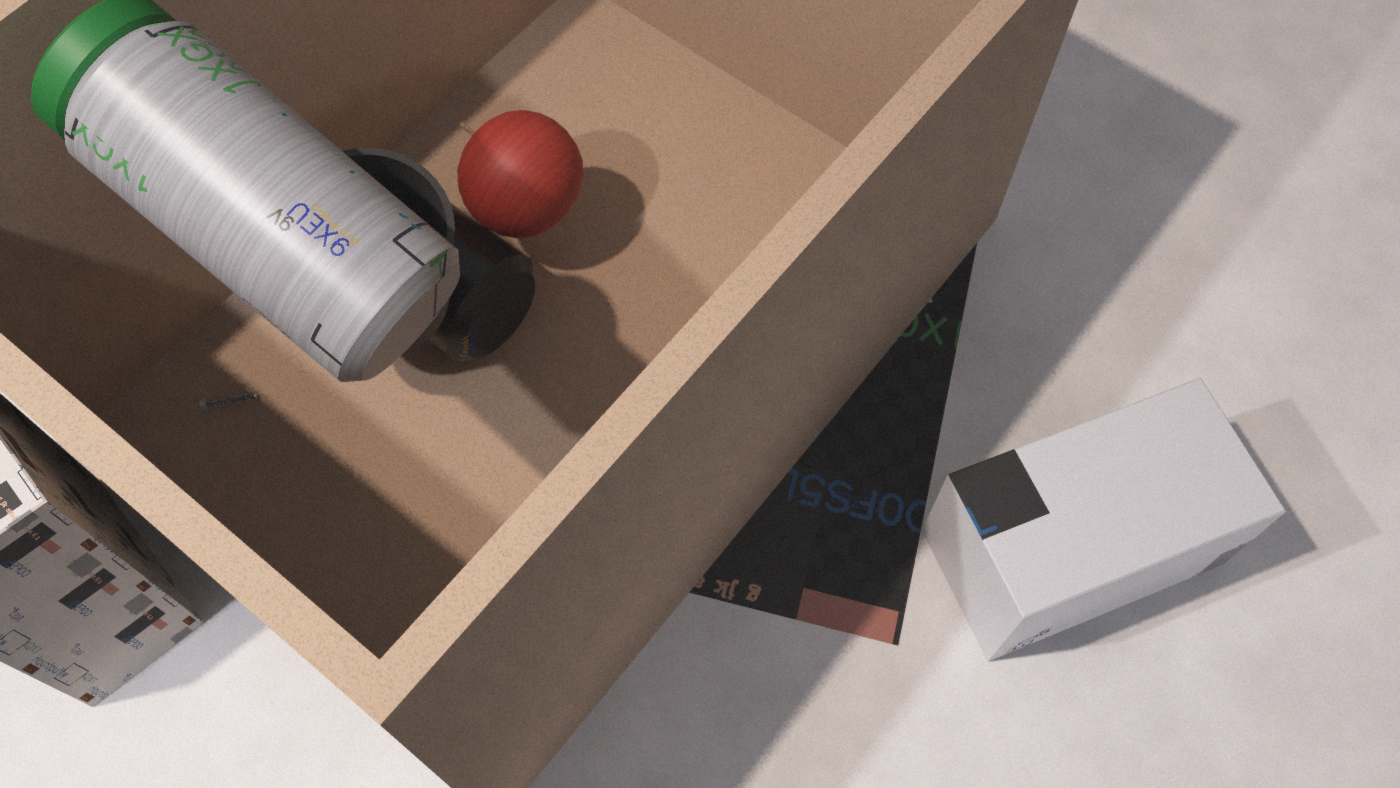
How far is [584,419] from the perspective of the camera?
2.063 feet

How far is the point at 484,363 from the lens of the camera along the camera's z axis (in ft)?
2.108

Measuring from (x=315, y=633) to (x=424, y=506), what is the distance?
0.250 meters

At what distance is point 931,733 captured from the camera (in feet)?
1.853

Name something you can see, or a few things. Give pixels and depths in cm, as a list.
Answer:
- jar [244,185]: 43.4 cm
- bolt [206,403]: 62.8 cm

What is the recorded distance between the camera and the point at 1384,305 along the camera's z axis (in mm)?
661

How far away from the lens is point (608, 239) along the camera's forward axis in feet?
2.215

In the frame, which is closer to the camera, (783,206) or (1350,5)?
(783,206)

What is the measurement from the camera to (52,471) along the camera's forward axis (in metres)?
0.505

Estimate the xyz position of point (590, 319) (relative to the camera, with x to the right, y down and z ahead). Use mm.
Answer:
(-57, -39, 654)

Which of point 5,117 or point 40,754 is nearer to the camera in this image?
point 5,117

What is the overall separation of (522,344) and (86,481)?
0.694ft

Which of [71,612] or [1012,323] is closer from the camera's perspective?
[71,612]

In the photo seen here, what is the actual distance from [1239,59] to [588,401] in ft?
1.409

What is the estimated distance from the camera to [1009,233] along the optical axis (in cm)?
68.0

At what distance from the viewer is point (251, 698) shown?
22.51 inches

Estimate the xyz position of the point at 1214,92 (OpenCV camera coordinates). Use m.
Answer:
(0.294, -0.172, 0.722)

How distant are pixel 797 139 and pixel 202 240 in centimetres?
35.8
